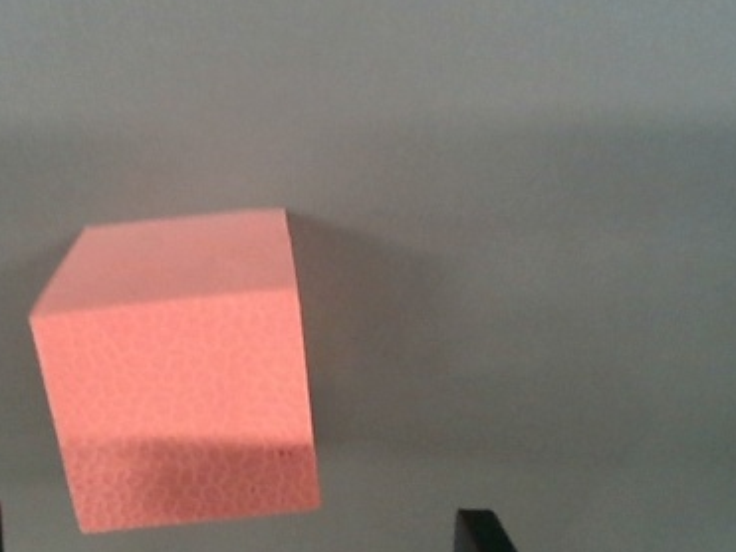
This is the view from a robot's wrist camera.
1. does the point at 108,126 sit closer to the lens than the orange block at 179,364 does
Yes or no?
No
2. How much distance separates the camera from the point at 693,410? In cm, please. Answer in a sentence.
Along the camera's viewing axis, the point at 693,410 is 26.5 centimeters out.
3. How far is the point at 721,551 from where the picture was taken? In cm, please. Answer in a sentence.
The point at 721,551 is at a depth of 28.9 centimeters.
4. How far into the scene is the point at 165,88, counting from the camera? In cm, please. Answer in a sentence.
The point at 165,88 lies at roughly 20.3 centimeters from the camera.
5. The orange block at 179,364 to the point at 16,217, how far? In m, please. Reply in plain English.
Straight-line distance, the orange block at 179,364 to the point at 16,217: 0.081 meters.
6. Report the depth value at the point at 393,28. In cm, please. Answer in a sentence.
The camera is separated from the point at 393,28 by 20.6 centimeters.
